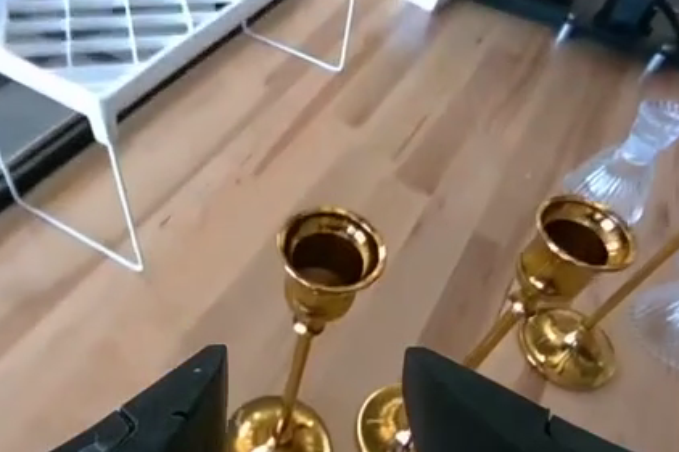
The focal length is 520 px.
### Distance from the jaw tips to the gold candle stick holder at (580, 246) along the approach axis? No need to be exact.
73 millimetres

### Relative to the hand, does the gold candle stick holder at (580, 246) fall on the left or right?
right

